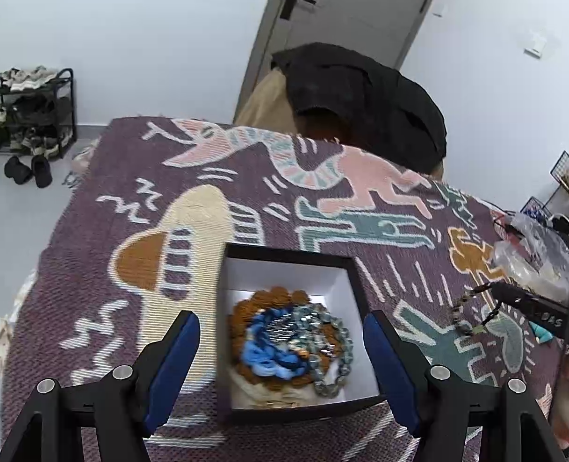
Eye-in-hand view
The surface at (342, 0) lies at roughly 117 centimeters from the camera.
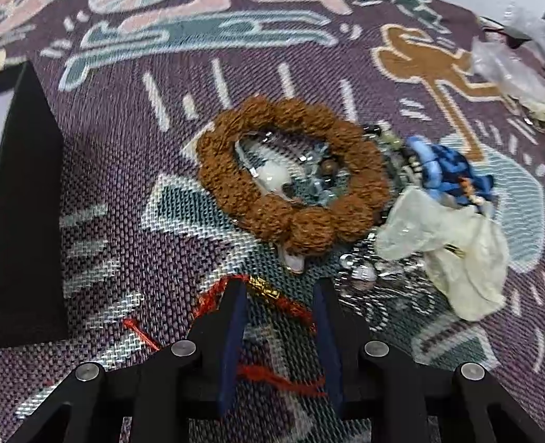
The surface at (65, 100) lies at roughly 17 centimeters from the camera.
